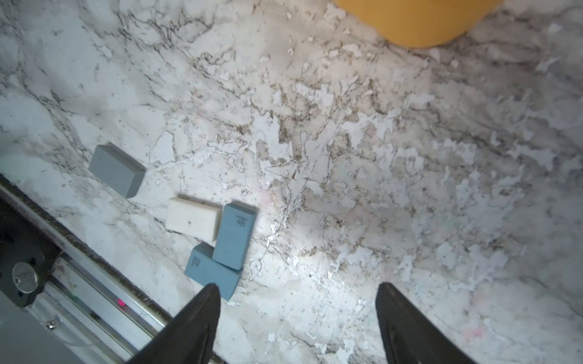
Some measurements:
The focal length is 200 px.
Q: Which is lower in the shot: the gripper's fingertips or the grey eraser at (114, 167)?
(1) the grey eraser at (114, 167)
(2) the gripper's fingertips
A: (2)
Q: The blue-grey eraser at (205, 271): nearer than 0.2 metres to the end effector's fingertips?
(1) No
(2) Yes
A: (2)
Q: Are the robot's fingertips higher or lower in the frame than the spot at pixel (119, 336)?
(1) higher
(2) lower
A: (1)
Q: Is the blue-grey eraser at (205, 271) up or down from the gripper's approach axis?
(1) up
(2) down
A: (2)
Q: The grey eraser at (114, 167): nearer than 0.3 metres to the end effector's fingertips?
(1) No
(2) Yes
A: (2)
